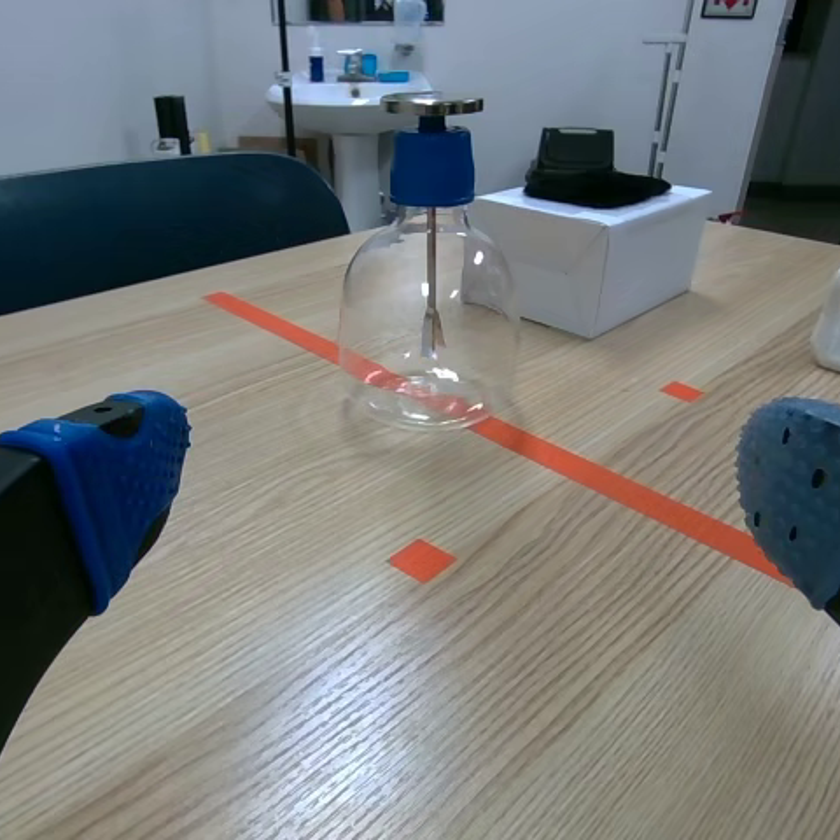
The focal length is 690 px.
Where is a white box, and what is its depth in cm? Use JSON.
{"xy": [590, 270], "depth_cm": 43.8}
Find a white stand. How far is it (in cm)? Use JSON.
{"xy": [357, 149], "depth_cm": 226.1}
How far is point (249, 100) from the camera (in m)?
2.338
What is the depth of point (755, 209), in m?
4.026
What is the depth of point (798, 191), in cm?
407.9
